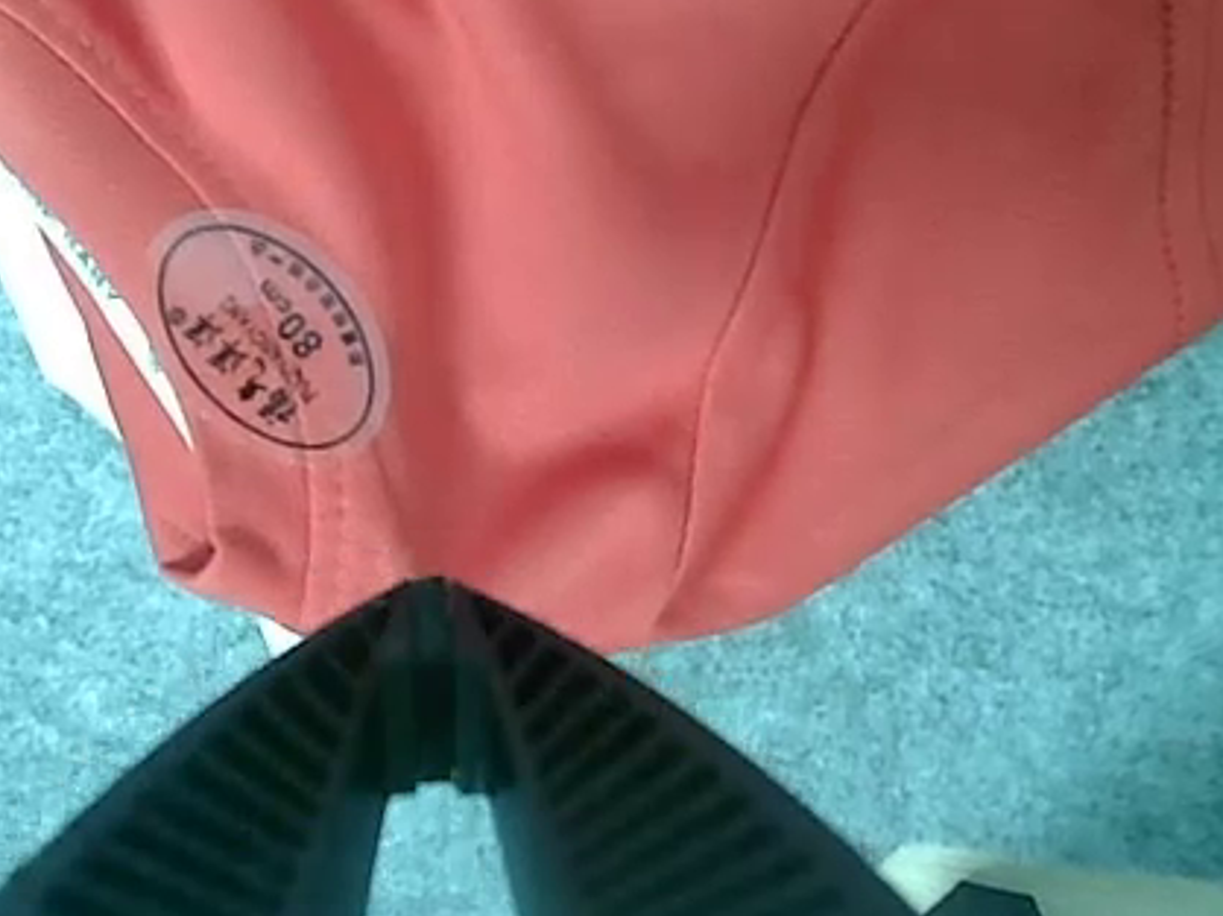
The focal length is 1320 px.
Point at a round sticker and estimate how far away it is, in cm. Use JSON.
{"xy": [273, 332], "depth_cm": 17.1}
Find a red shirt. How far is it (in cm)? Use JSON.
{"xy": [563, 130], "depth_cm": 18.1}
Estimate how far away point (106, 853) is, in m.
0.092
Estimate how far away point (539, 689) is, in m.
0.112
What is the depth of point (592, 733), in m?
0.105
